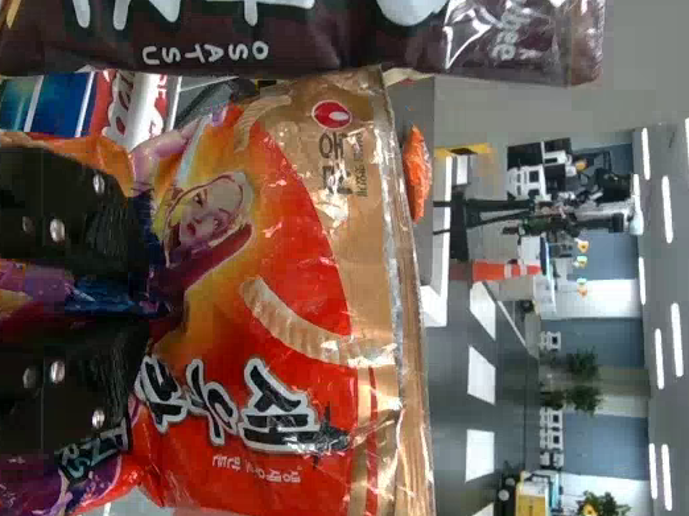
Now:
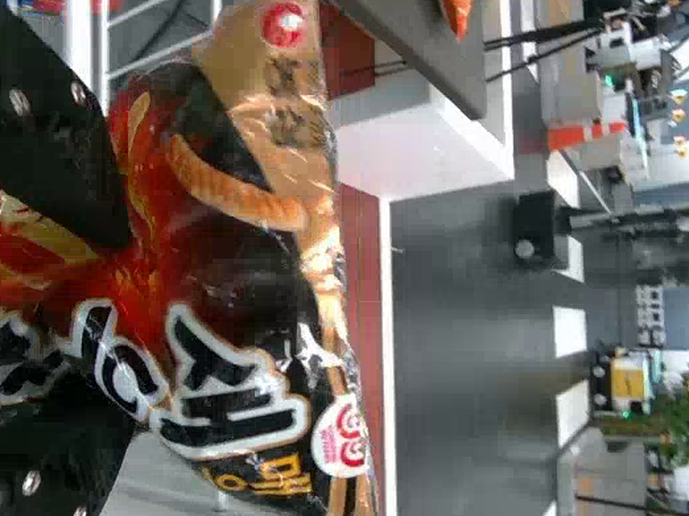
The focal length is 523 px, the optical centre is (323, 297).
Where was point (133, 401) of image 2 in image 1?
moved
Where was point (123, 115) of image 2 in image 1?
moved
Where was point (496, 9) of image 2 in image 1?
[441, 169]
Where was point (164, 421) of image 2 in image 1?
moved
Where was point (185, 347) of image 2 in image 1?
moved
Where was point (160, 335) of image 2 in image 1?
moved
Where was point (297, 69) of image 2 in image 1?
moved
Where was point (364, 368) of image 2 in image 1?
hidden
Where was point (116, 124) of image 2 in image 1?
moved
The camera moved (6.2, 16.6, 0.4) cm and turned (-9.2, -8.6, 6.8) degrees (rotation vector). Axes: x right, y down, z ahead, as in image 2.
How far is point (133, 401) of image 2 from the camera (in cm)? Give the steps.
Same point in image 1: it moved, so can't triangulate
Depth by eye ≈ 14.5 cm
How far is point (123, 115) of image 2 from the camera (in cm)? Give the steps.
Same point in image 1: it moved, so can't triangulate
Depth by eye ≈ 14.5 cm
